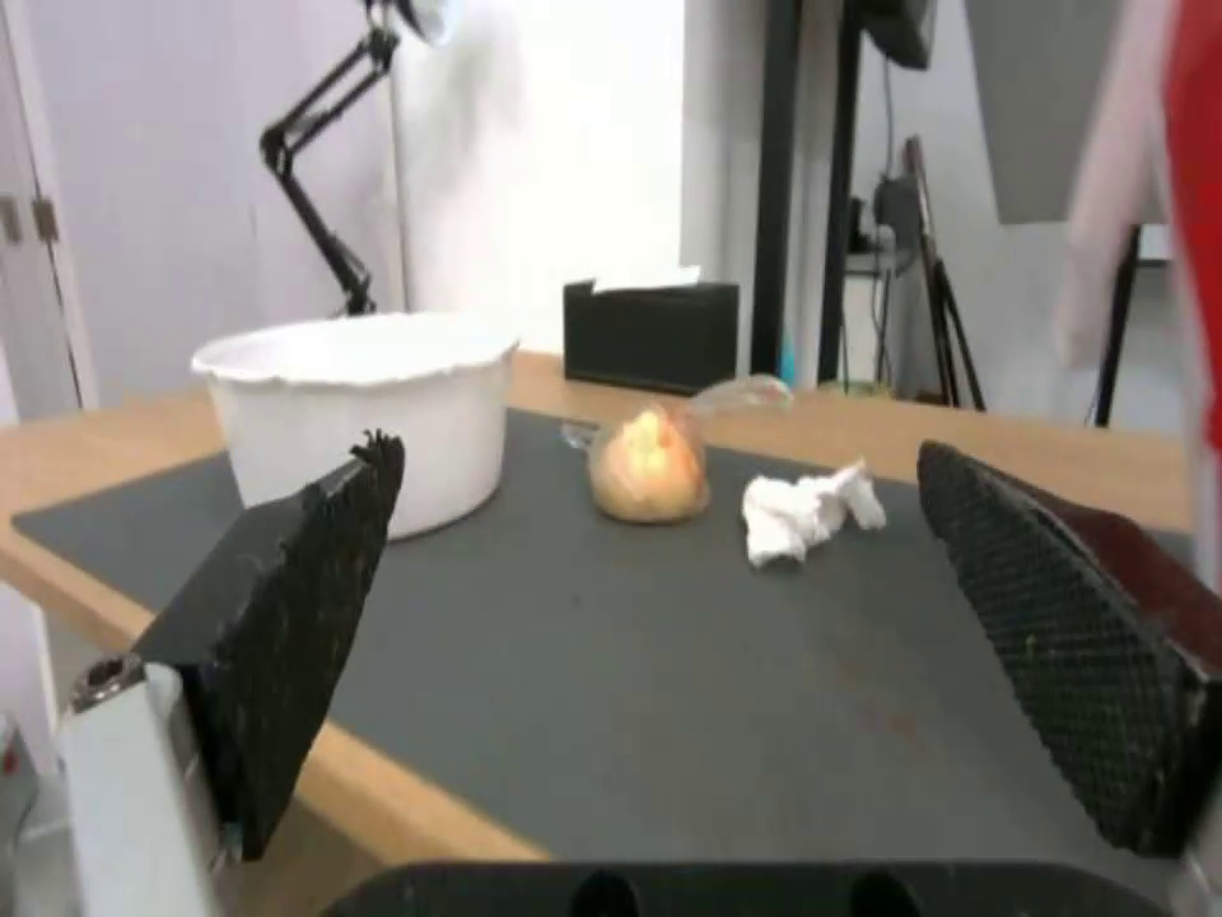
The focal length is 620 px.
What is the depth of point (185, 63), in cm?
100.6
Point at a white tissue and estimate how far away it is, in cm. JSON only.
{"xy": [791, 517], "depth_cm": 40.6}
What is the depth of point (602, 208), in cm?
93.4
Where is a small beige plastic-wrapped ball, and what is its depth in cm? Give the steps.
Position in the image: (647, 462)
Edges: (590, 472), (702, 459)
Size in the image = sqrt((702 - 590)**2 + (472 - 459)**2) = 113 px
Physical size ~ 8.2 cm
Depth = focal length * physical size / size in the image = 620 * 8.2 / 113 = 45.0 cm
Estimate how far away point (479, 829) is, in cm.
23.5
